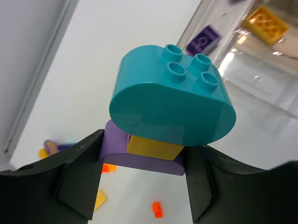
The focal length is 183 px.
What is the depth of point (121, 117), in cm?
8.8
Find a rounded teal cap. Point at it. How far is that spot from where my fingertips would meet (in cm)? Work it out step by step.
Where the fingertips would meet: at (143, 134), depth ≈ 14.9 cm
Rounded teal cap: at (172, 100), depth ≈ 7.9 cm
Forward = object depth - fingertip depth = 7.9 - 14.9 = -7.0 cm
Right of the fingertips ≈ 1.6 cm
Down from the fingertips ≈ -2.2 cm
Straight-line distance = sqrt(forward^2 + right^2 + down^2) = sqrt((-7.0)^2 + 1.6^2 + (-2.2)^2) = 7.5 cm
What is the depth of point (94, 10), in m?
0.437
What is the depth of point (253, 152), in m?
0.349
